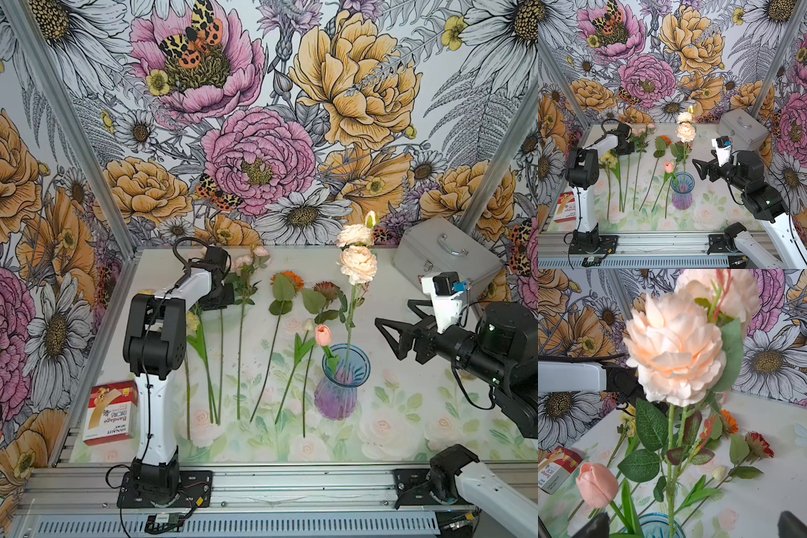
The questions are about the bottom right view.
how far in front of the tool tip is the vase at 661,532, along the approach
To be level with the vase at 661,532, the gripper must still advance 8.5 centimeters.
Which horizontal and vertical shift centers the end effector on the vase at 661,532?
The end effector points straight at the vase at 661,532 after shifting 4.4 centimeters left and 14.4 centimeters down.
